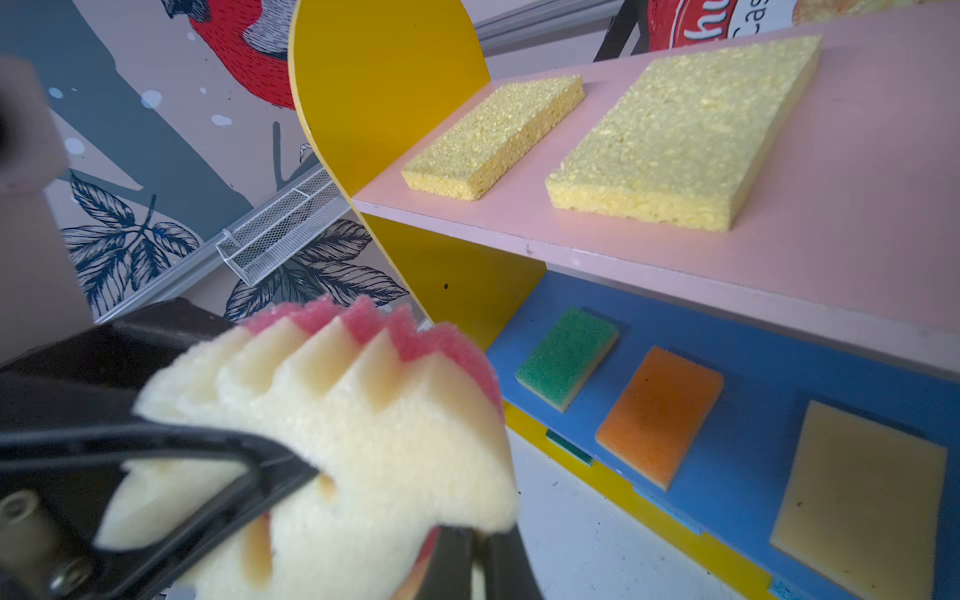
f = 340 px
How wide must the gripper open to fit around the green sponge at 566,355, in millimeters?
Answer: My estimate is 69 mm.
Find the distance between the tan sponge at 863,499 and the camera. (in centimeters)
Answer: I'd estimate 23.4 cm.
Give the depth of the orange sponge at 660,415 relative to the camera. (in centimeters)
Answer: 31.8 cm, roughly.
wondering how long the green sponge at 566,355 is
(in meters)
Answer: It comes to about 0.119 m.
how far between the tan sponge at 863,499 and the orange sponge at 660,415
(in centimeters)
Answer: Roughly 13.1 cm in a straight line.
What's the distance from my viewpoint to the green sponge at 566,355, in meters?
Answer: 0.399 m from the camera.
